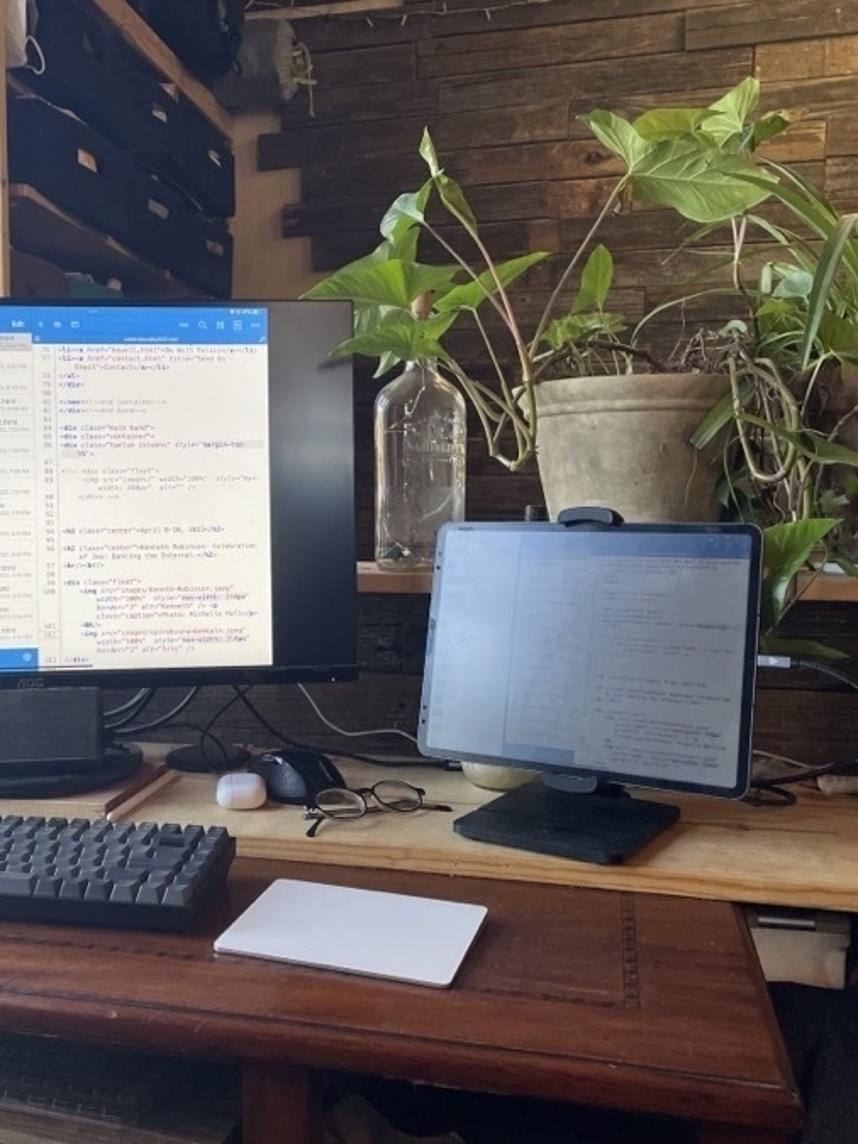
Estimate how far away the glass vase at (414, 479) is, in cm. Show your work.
Edges: (419, 363), (419, 570)
Physical size ~ 26.2 cm
Apparent size = 570 - 363 = 207 px
Focal length ~ 1040 px
Depth = focal length * physical size / apparent size = 1040 * 26.2 / 207 = 131.6 cm
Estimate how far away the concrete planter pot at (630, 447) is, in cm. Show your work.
Edges: (536, 452), (719, 453)
Physical size ~ 16.9 cm
Apparent size = sqrt((719 - 536)**2 + (453 - 452)**2) = 183 px
Depth = focal length * physical size / apparent size = 1040 * 16.9 / 183 = 96.0 cm
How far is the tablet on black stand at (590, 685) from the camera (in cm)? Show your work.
Edges: (590, 507), (590, 864)
Physical size ~ 30.3 cm
Apparent size = 864 - 507 = 357 px
Depth = focal length * physical size / apparent size = 1040 * 30.3 / 357 = 88.3 cm
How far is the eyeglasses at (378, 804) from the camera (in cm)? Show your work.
Edges: (305, 833), (451, 805)
Physical size ~ 13.8 cm
Apparent size = sqrt((451 - 305)**2 + (833 - 805)**2) = 149 px
Depth = focal length * physical size / apparent size = 1040 * 13.8 / 149 = 96.3 cm
